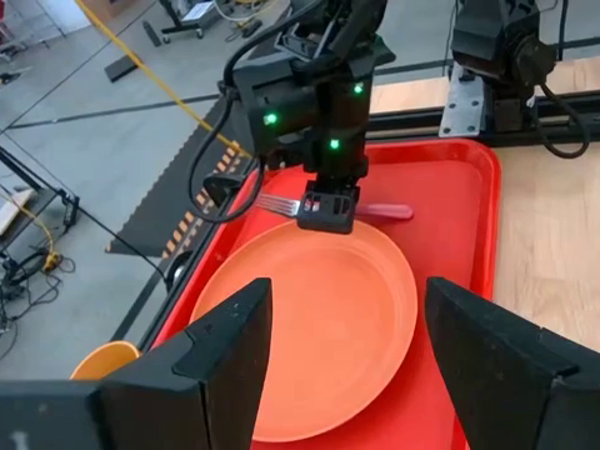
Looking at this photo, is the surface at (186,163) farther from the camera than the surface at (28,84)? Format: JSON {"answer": false}
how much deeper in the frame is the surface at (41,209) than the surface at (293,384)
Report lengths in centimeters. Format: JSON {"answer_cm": 216}
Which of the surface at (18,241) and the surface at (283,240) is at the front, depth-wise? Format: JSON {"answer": "surface at (283,240)"}
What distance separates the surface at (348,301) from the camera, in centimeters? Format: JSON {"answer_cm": 42}
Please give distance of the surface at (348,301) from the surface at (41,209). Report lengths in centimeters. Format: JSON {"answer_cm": 269}
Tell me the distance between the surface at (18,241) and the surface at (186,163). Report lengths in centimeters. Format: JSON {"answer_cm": 114}
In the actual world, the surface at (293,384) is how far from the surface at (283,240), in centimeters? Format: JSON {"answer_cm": 17}
